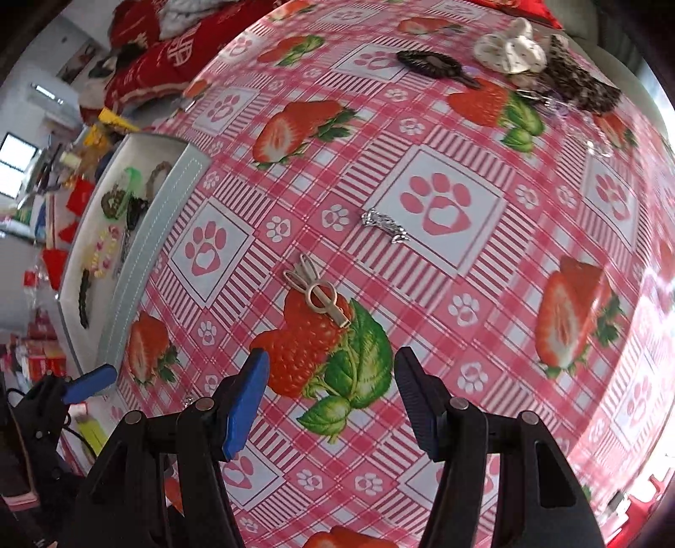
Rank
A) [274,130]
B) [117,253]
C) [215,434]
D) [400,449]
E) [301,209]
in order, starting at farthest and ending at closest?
[117,253], [274,130], [301,209], [400,449], [215,434]

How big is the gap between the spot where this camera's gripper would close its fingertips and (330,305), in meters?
0.032

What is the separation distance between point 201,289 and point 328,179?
0.127m

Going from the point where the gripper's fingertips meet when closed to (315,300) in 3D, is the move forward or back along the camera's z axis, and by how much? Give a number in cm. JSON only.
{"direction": "forward", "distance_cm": 2.9}

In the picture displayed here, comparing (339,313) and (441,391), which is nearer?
(441,391)

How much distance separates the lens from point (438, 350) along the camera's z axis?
0.446 feet

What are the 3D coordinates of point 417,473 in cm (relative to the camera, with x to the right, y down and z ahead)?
(5.4, 11.6, 12.5)

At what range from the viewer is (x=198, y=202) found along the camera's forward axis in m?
0.204

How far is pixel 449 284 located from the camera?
5.51 inches

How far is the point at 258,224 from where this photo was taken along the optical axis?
179 mm

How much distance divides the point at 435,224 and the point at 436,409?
0.113m

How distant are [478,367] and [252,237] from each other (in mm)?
172

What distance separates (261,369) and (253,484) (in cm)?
13.2

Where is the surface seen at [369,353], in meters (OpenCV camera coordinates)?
(0.023, 0.038, 0.146)

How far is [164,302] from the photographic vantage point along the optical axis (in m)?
0.198

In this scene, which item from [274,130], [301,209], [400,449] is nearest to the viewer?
[400,449]

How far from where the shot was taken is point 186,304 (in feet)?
0.621

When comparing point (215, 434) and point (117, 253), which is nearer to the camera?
point (215, 434)

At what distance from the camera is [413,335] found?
0.141 meters

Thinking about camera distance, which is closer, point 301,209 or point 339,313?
point 339,313

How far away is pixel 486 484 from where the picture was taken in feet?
0.358

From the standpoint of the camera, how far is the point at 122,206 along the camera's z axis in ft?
0.733

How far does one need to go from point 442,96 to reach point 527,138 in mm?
78

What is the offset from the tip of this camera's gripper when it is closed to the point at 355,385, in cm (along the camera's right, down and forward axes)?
(1.3, 2.1, 1.6)

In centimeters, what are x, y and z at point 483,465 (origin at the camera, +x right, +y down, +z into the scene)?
(3.8, 4.4, 4.5)

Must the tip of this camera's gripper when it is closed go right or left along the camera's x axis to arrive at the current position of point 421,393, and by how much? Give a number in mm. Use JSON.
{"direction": "right", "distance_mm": 30}

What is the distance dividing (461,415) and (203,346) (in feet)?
0.585
